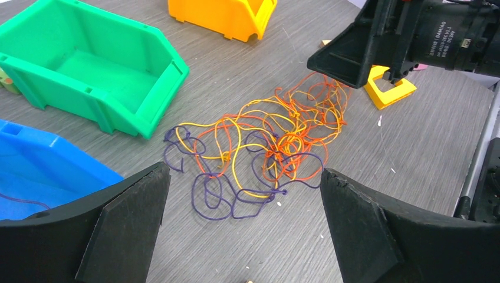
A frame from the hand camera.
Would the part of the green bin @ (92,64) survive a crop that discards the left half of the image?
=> No.
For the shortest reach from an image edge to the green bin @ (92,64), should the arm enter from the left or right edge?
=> Left.
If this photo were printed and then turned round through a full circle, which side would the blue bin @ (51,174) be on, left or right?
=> Left.
